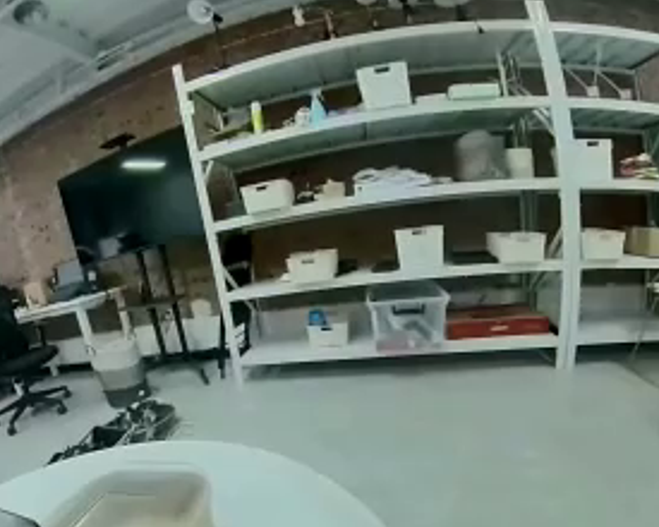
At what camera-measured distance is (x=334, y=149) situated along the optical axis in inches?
103.77

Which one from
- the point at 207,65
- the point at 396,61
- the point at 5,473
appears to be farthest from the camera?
the point at 207,65

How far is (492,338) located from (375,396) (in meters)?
0.786

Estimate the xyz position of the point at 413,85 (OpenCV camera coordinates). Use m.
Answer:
(0.596, -1.229, 2.556)

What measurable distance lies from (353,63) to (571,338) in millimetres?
2043

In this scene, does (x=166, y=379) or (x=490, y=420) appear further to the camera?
(x=166, y=379)

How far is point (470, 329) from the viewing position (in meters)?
2.155

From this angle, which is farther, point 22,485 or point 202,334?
point 202,334

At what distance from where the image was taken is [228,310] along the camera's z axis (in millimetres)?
2213

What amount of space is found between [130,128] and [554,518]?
3.568 meters

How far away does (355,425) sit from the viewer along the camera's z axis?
1.665 metres

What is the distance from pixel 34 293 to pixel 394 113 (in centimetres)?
333.2

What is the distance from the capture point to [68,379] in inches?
106.16

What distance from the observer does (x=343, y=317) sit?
2.316m

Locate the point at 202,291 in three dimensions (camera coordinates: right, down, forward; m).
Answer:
(-1.043, 0.199, 2.890)

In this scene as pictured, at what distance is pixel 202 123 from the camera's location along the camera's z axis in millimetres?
2338

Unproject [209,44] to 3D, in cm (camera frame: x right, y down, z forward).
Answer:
(-82.8, -175.6, 267.4)

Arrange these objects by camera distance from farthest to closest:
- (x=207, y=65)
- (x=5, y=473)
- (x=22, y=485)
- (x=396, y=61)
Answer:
1. (x=207, y=65)
2. (x=396, y=61)
3. (x=5, y=473)
4. (x=22, y=485)

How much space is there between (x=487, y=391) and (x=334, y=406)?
0.845 metres

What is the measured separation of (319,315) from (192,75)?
211.7 cm

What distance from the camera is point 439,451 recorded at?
1.406 meters

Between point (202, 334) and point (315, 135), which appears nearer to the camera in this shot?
point (315, 135)

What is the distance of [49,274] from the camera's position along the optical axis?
9.598 feet
